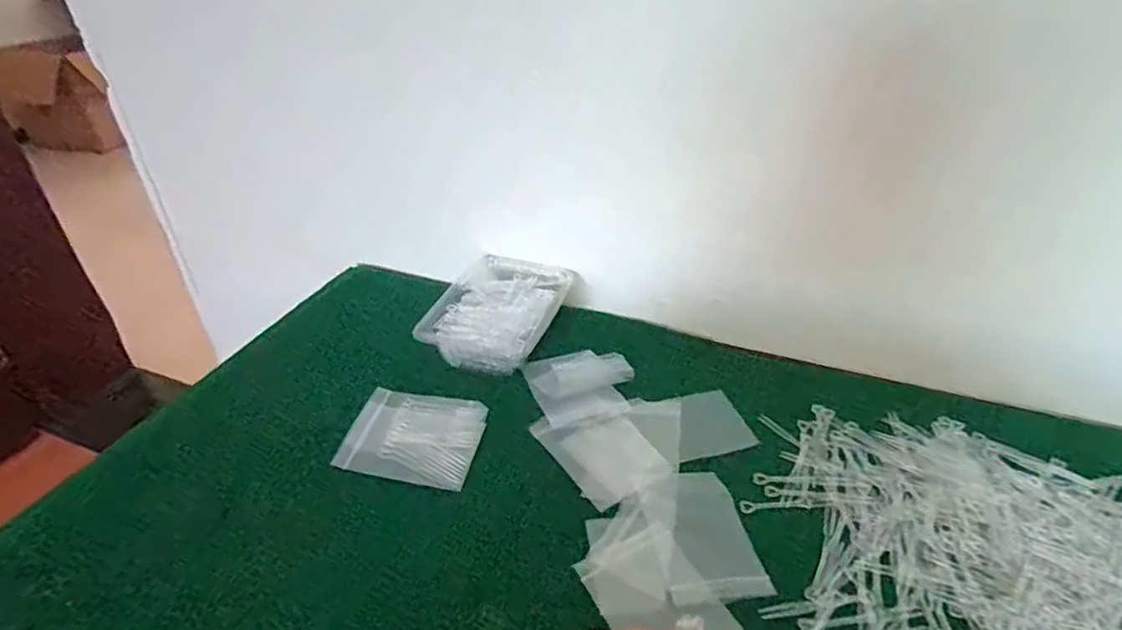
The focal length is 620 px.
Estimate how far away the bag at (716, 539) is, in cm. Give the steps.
Opposite edges: (711, 472), (711, 601)
Actual span ~ 10.3 cm
Span in the image = 601 - 472 = 129 px
Depth = focal length * actual span / span in the image = 620 * 10.3 / 129 = 49.5 cm
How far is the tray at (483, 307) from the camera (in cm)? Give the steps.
Opposite edges: (530, 261), (451, 366)
Actual span ~ 15.2 cm
Span in the image = sqrt((530 - 451)**2 + (366 - 261)**2) = 131 px
Depth = focal length * actual span / span in the image = 620 * 15.2 / 131 = 71.9 cm
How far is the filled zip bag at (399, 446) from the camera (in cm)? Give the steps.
Opposite edges: (352, 424), (477, 448)
Actual span ~ 12.2 cm
Span in the image = sqrt((477 - 352)**2 + (448 - 424)**2) = 127 px
Depth = focal length * actual span / span in the image = 620 * 12.2 / 127 = 59.6 cm
